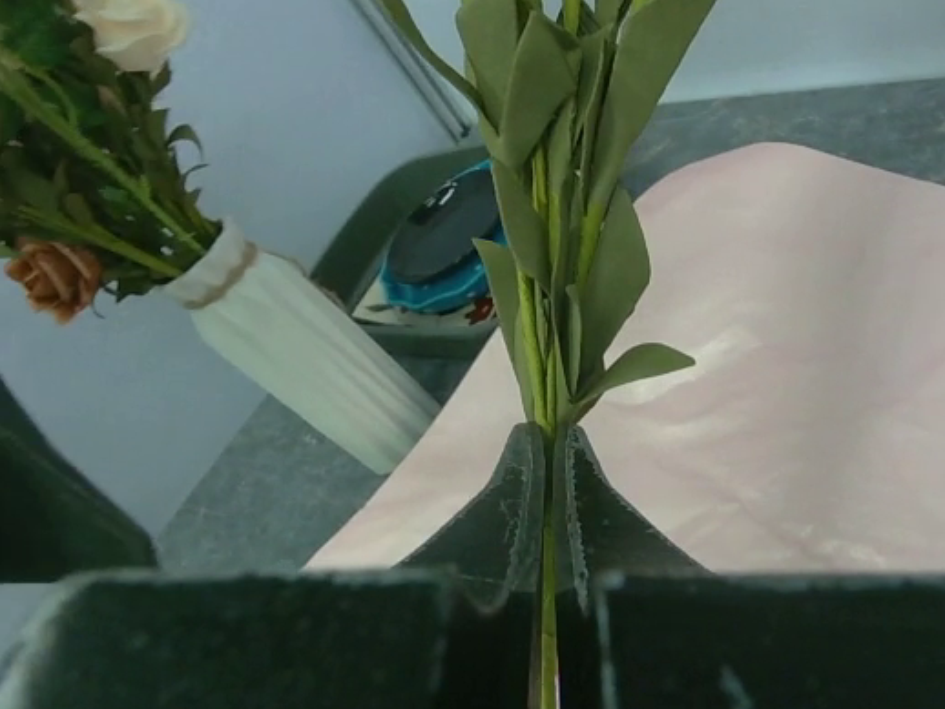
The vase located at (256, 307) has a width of 8.0 cm.
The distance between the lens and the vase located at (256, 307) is 48.4 cm.
